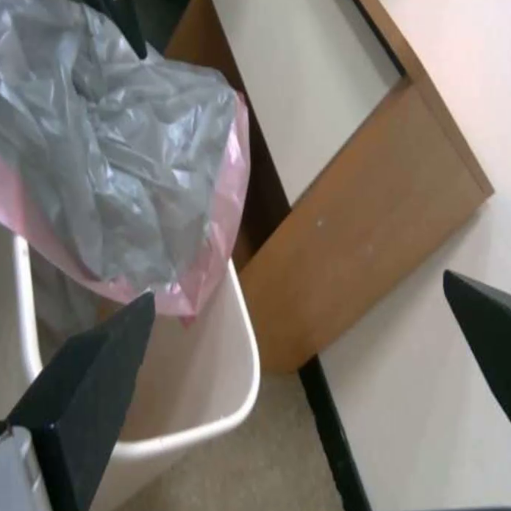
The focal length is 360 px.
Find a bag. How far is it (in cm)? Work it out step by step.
Position in the image: (88, 152)
Endpoints: (18, 234), (122, 33)
Span in pixels = √((122 - 18)² + (234 - 33)²) = 226 px
Physical span ≈ 13.5 cm
Depth = focal length · physical span / span in pixels = 360 · 13.5 / 226 = 21.5 cm
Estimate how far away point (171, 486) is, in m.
0.47
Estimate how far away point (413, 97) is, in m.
0.33
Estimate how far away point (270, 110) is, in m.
0.43
